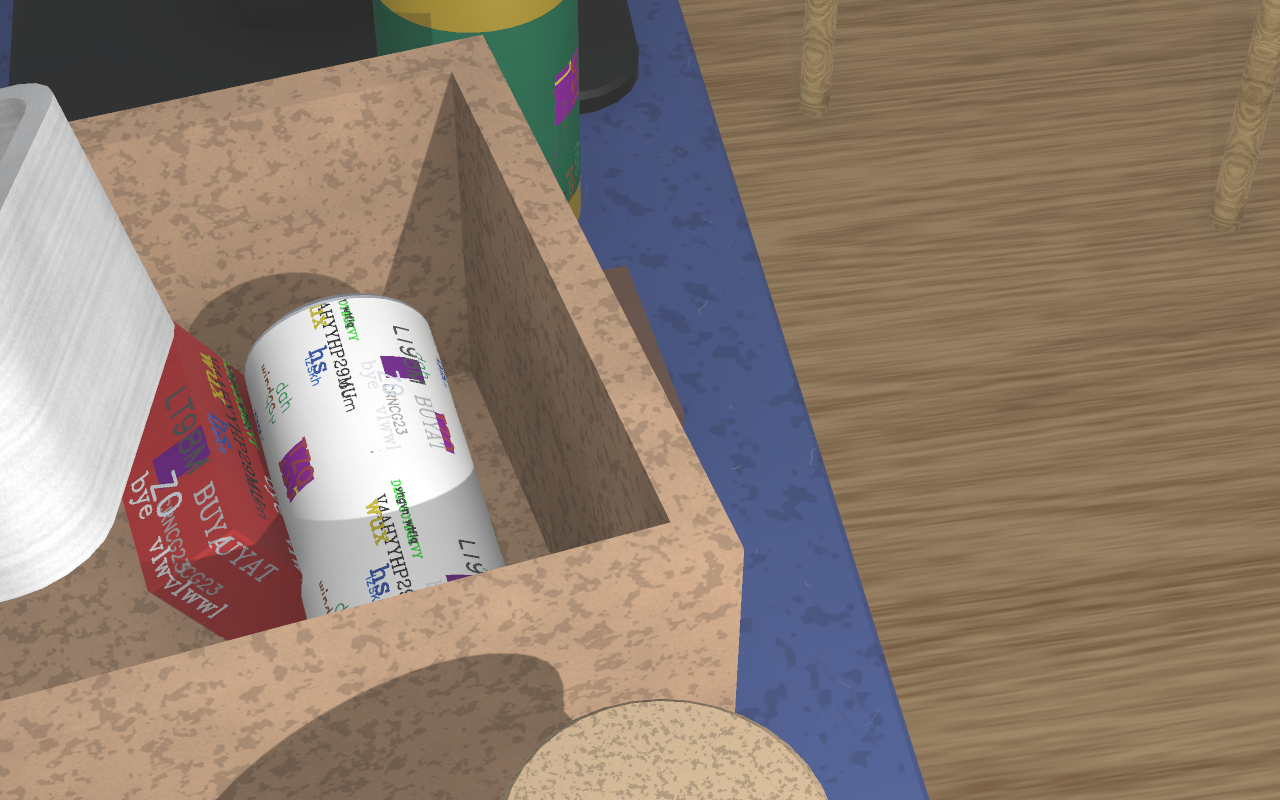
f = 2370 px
Q1. I need the depth offset of pixel (567, 148) relative to pixel (344, 678), please. Give it in millimeters.
A1. 241 mm

Q2. What depth does the camera see pixel (76, 110) at? Give it in millimeters.
A2. 811 mm

Q3. How far does pixel (622, 738) sit from pixel (344, 678)? Give it in millimeters.
A3. 83 mm

Q4. Pixel (262, 341): less than 300 mm from camera?
A4. no

Q5. Between pixel (186, 499) and pixel (76, 110), how far is it? Give it in millimeters.
A5. 255 mm

Q6. Can you measure pixel (567, 148) to pixel (262, 341)? Give it in millimeters.
A6. 154 mm

